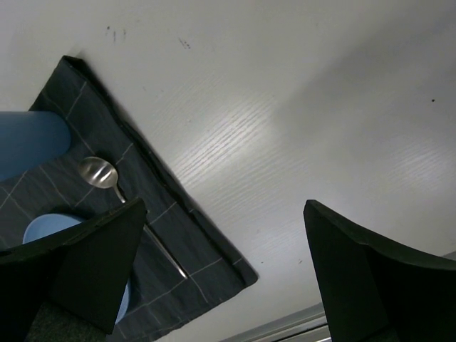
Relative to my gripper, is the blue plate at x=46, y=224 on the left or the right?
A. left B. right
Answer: A. left
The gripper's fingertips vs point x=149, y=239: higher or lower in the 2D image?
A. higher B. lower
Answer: A. higher
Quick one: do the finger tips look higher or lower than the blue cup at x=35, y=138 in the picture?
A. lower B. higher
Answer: A. lower
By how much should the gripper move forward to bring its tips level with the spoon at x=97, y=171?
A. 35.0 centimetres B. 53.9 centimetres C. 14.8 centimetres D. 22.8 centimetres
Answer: C. 14.8 centimetres
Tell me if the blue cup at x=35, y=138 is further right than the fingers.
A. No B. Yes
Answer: A. No
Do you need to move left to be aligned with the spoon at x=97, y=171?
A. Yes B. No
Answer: A. Yes
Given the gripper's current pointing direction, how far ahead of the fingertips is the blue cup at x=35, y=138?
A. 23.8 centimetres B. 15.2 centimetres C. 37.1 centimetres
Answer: B. 15.2 centimetres
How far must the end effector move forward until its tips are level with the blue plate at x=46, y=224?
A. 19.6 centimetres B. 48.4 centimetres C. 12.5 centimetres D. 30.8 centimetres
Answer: C. 12.5 centimetres
